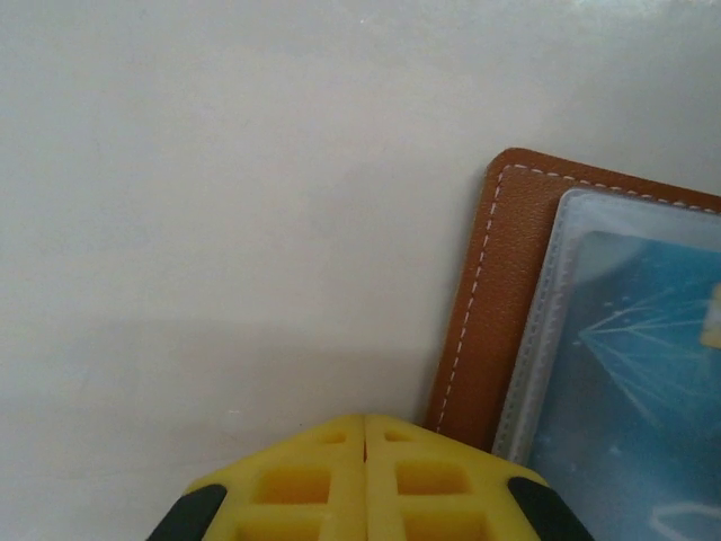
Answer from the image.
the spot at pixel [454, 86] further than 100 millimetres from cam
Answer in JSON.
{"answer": false}
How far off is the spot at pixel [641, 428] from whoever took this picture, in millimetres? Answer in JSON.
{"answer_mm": 76}
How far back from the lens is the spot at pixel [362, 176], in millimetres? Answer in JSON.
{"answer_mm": 86}
